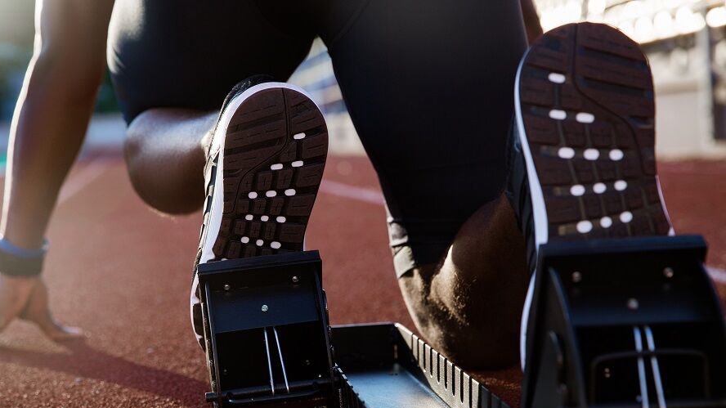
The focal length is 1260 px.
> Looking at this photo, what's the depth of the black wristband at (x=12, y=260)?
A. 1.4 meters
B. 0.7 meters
A. 1.4 meters
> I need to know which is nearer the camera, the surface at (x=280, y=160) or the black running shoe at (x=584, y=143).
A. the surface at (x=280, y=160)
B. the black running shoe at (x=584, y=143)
B. the black running shoe at (x=584, y=143)
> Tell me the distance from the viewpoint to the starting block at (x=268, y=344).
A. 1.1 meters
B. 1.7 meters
A. 1.1 meters
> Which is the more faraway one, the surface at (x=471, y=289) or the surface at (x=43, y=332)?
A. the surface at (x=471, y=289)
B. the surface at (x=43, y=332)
B. the surface at (x=43, y=332)
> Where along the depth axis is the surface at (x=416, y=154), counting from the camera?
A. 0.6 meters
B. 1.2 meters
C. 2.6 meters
B. 1.2 meters
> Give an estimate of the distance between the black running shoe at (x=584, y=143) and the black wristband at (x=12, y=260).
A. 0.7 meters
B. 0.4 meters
A. 0.7 meters
